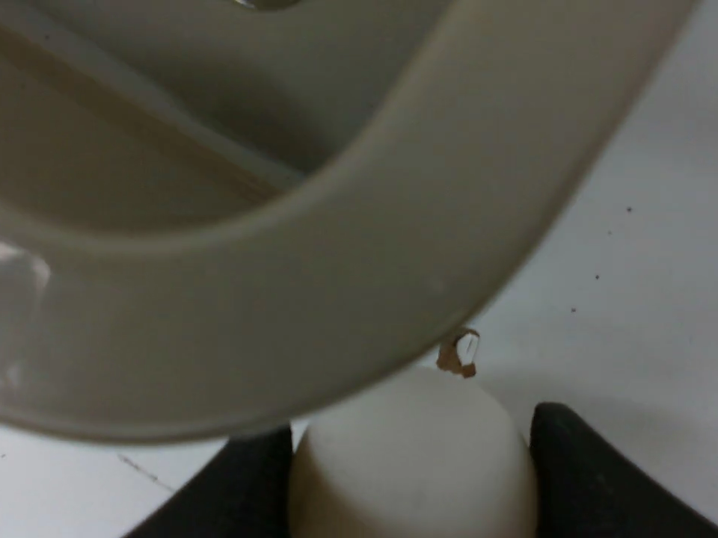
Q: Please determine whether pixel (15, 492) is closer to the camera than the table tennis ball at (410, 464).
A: No
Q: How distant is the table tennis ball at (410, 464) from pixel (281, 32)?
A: 3.9 inches
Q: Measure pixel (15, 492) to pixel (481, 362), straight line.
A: 3.8 inches
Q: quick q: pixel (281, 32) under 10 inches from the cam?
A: Yes
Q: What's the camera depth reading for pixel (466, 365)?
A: 5.2 inches
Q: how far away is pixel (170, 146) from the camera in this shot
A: 5.8 inches
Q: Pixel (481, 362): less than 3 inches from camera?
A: No
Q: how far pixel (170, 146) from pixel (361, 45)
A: 1.8 inches
